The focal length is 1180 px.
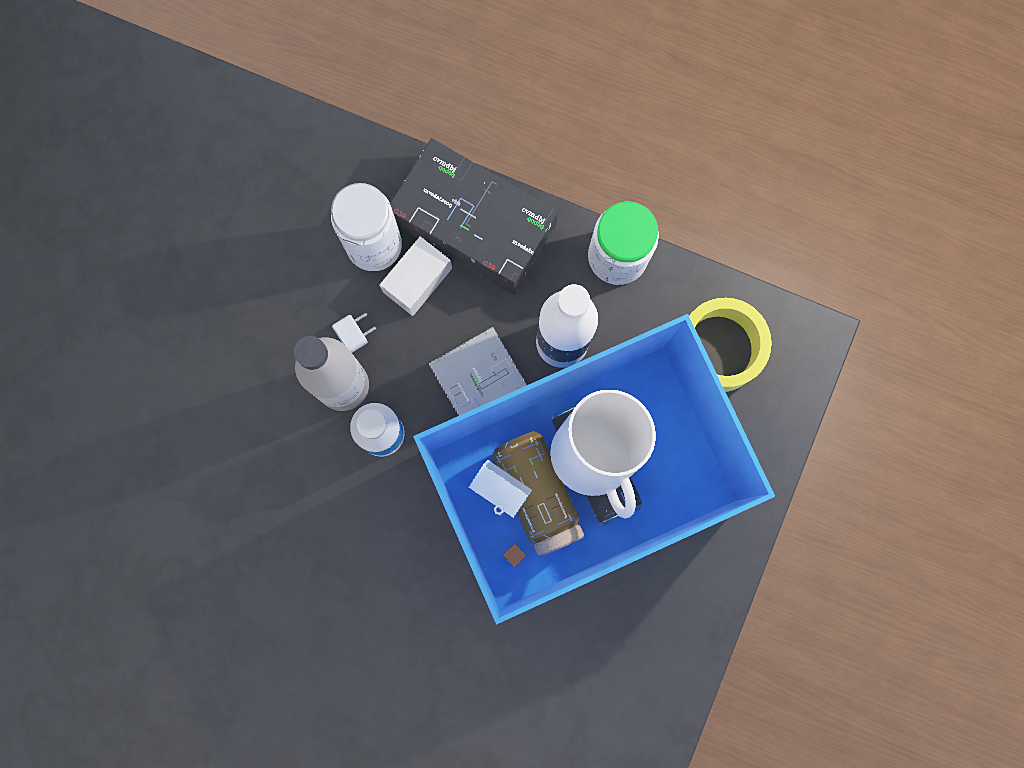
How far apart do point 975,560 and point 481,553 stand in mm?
1154

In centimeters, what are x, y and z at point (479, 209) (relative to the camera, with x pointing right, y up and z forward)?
(-3.6, 19.3, 131.1)

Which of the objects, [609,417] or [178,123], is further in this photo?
[178,123]

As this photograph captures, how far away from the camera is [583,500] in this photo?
4.350 feet

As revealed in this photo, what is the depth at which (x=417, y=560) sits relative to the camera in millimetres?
1318

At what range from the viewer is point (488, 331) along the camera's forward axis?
1327mm

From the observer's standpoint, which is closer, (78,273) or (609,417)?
(609,417)

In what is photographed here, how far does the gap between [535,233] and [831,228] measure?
103.2 centimetres

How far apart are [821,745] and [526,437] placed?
108.2 cm

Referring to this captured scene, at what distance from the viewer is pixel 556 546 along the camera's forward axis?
1262 mm

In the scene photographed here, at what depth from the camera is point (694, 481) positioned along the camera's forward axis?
133.0cm

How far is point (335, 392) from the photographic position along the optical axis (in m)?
1.20

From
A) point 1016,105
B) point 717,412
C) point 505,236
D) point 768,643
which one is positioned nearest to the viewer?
point 717,412

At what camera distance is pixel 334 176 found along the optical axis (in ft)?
4.52

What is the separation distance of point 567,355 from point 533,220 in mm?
161

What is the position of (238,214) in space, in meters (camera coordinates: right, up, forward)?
(-0.317, 0.196, 1.371)

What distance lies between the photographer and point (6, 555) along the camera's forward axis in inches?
51.81
